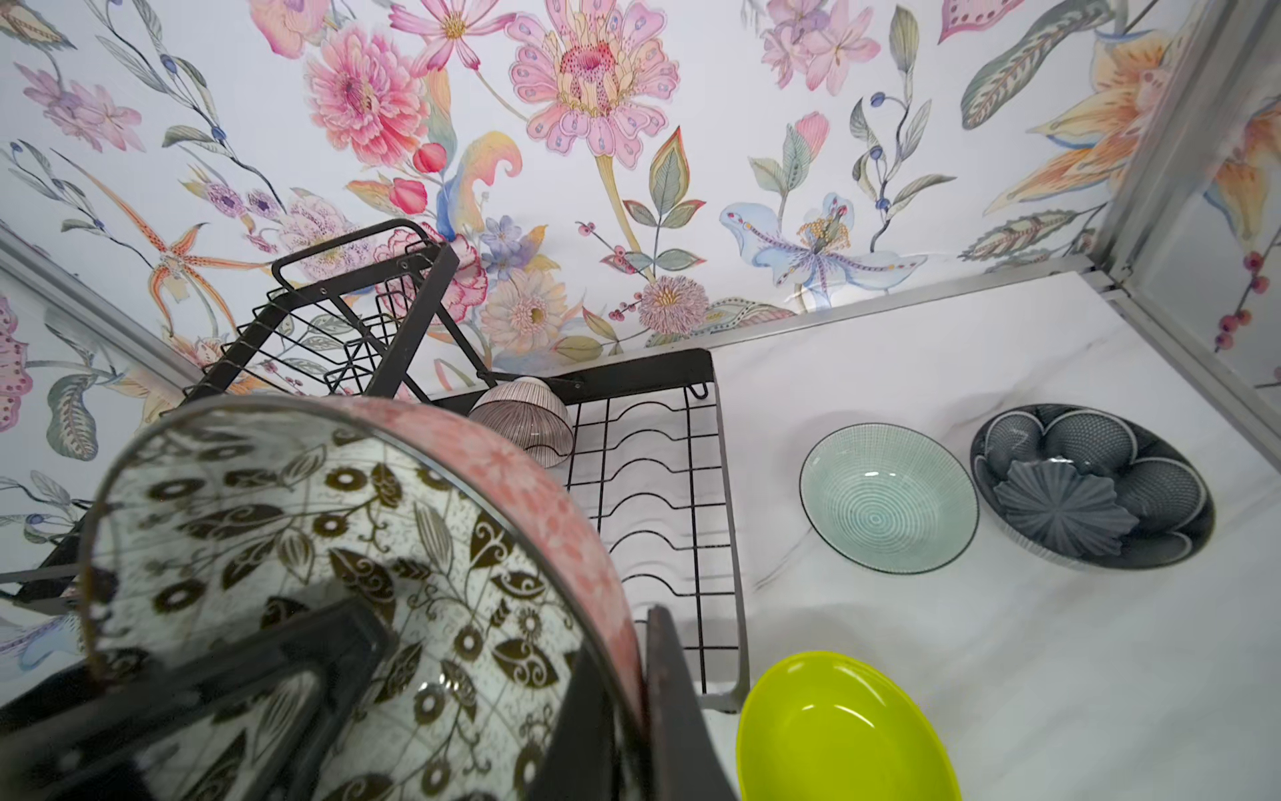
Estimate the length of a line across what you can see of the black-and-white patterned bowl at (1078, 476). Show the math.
True size ≈ 9.8 cm
Edge pixels: (1073, 559), (1111, 413)
Size in pixels = √((1111 - 1073)² + (559 - 413)²) = 151 px
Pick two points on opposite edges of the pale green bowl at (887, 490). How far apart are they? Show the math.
True size ≈ 10.4 cm
Edge pixels: (862, 564), (915, 431)
Size in pixels = √((915 - 862)² + (564 - 431)²) = 143 px
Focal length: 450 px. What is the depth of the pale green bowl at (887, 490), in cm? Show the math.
Depth = focal length · true size / size in pixels = 450 · 10.4 / 143 = 32.7 cm
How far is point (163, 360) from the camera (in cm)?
65.1
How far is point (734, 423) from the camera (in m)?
0.473
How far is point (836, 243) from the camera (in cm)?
51.5
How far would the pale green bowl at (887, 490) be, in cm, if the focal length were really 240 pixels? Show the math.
Depth = focal length · true size / size in pixels = 240 · 10.4 / 143 = 17.5 cm
